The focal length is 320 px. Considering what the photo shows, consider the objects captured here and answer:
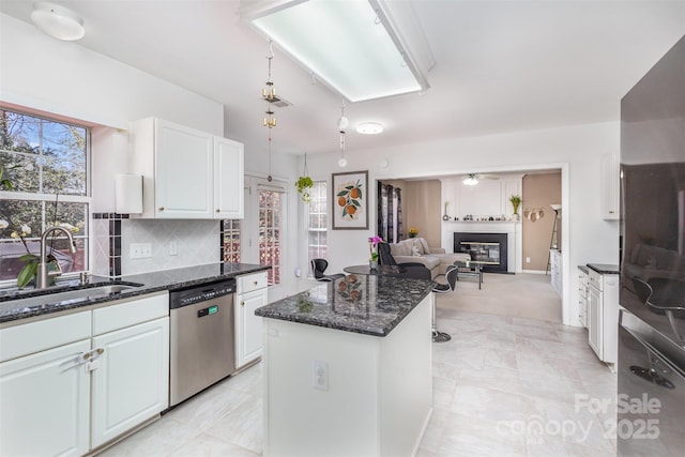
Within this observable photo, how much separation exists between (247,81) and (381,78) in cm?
127

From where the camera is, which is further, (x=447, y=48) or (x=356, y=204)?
(x=356, y=204)

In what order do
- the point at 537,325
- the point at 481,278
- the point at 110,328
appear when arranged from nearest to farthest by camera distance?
the point at 110,328
the point at 537,325
the point at 481,278

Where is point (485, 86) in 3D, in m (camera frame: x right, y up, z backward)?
(1.30, 1.30, -2.90)

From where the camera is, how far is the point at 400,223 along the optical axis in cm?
861

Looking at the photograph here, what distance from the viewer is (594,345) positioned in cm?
307

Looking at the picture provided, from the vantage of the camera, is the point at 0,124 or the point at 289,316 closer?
the point at 289,316

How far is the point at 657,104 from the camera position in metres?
1.07

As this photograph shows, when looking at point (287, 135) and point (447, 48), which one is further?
point (287, 135)

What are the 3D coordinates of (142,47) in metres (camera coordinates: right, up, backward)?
(-1.43, 1.29, -2.28)

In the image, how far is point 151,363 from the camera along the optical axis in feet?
6.82

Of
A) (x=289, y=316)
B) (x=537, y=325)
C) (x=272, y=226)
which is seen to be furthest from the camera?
(x=272, y=226)

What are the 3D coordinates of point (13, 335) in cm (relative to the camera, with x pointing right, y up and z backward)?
(-153, -50, -148)

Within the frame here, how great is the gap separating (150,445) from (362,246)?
4.00 m

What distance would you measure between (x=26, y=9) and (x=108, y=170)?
3.35 feet

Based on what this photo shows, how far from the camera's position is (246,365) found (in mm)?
2896

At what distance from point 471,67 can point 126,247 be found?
10.1 feet

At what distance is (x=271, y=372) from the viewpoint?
158cm

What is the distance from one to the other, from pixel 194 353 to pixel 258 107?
2.48m

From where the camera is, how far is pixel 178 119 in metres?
2.91

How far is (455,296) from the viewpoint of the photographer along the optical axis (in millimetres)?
5668

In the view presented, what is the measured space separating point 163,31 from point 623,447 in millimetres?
3286

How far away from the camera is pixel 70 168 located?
2.37 metres
